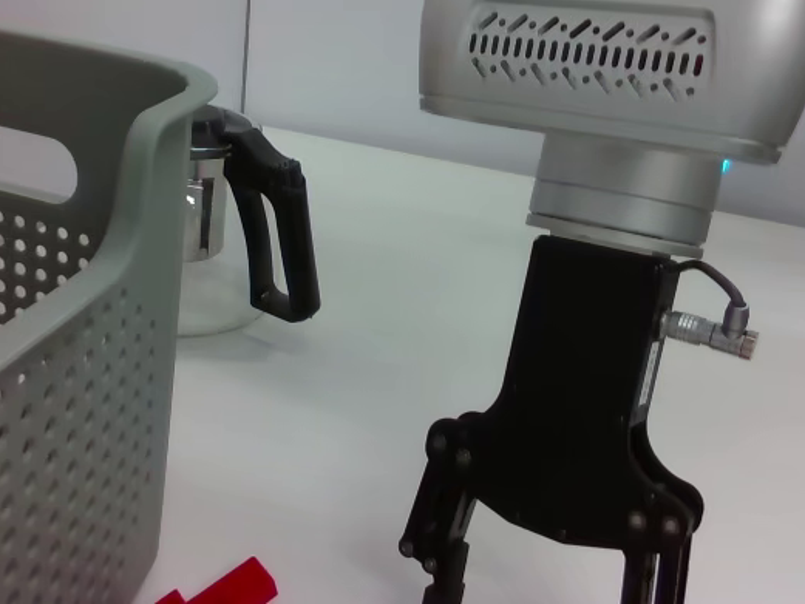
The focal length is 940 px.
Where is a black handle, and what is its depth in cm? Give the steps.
Pixel: (258, 170)
Edge pixels: (255, 129), (294, 321)
Size in the image = √((294 − 255)² + (321 − 129)²) = 196 px
Physical size ≈ 10.9 cm
Distance = focal length × physical size ÷ size in the image = 940 × 10.9 ÷ 196 = 52.3 cm
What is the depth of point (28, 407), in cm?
24.0
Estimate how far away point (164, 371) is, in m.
0.327
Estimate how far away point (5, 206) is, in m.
0.373
